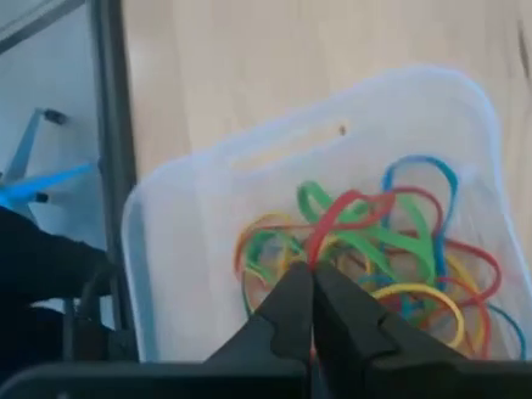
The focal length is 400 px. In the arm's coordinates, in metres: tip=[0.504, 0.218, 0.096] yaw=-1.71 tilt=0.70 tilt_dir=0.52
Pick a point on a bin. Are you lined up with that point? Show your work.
Bin: at (185, 208)
Going straight down, the gripper lands at: (379, 286)
Gap right in the image ≈ -0.116 m
Gap up in the image ≈ 0.048 m
Image right, in the arm's axes = (cos(yaw), sin(yaw)) = (cos(-1.71), sin(-1.71)) = (-0.139, -0.990)
Image up, in the arm's axes = (-sin(yaw), cos(yaw)) = (0.990, -0.139)
Move = gap right × image right + gap up × image up = -0.116 × (-0.139, -0.990) + 0.048 × (0.990, -0.139) = (0.064, 0.108) m
Goal = tip + move = (0.504, 0.218) + (0.064, 0.108) = (0.568, 0.326) m
Length of the move = √(0.064² + 0.108²) = 0.126 m
Lined up (within 0.02 m)? 0.126 ≥ 0.02, so no
